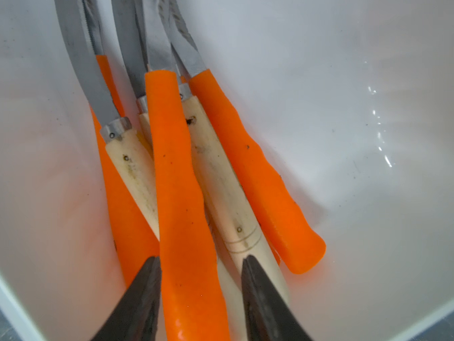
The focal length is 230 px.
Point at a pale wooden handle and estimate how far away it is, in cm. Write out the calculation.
Position in the image: (226, 201)
Edge pixels: (210, 213), (245, 196)
Apparent size = sqrt((245 - 210)**2 + (213 - 196)**2) = 39 px
Actual size ~ 2.2 cm
Distance = focal length * actual size / apparent size = 230 * 2.2 / 39 = 13.0 cm
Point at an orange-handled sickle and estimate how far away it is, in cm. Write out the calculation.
Position in the image: (300, 246)
Edge pixels: (189, 81), (313, 266)
Apparent size = sqrt((313 - 189)**2 + (266 - 81)**2) = 223 px
Actual size ~ 14.4 cm
Distance = focal length * actual size / apparent size = 230 * 14.4 / 223 = 14.9 cm
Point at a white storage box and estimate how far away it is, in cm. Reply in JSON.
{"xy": [362, 46], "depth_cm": 16.1}
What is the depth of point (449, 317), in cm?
22.9
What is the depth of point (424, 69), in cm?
13.8
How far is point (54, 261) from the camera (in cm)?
10.4
